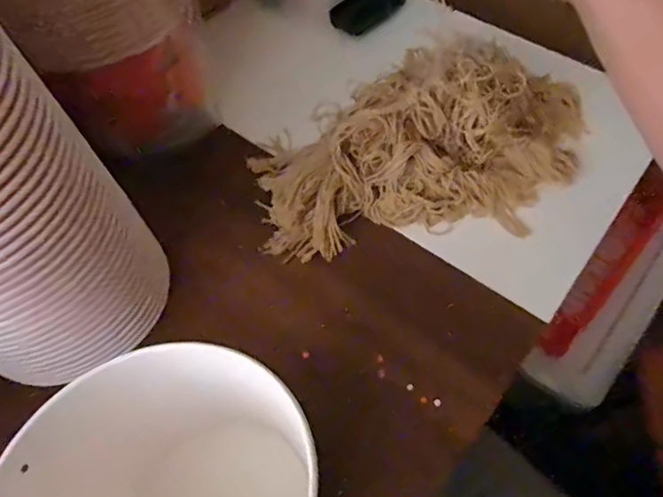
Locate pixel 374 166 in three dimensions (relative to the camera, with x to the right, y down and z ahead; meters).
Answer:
(0.042, -0.079, 0.480)

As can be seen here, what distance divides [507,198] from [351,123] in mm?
173

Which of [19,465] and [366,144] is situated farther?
[366,144]

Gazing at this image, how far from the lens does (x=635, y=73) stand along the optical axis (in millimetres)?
286

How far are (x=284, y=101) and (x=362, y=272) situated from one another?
32.9cm

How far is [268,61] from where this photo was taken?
2.199 feet

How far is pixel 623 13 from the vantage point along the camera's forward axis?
0.275 m

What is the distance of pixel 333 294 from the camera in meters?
0.455

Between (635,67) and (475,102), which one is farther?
(475,102)

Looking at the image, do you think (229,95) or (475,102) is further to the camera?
(229,95)

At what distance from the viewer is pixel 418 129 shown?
0.473m

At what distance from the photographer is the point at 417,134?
1.555ft

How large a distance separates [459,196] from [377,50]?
0.300 meters

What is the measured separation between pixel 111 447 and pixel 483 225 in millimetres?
350

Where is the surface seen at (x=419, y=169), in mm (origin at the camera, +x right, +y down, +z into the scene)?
(85, -76, 476)

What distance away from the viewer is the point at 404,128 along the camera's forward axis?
469mm

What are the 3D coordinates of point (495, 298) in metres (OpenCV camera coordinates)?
(0.149, 0.045, 0.442)

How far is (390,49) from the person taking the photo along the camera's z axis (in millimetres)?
674

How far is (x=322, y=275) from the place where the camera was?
46.5cm

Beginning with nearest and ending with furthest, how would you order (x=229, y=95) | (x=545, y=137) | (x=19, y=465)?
(x=19, y=465) < (x=545, y=137) < (x=229, y=95)

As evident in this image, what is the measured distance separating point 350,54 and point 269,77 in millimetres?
112

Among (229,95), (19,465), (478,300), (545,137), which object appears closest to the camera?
(19,465)

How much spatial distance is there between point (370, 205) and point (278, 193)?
88mm
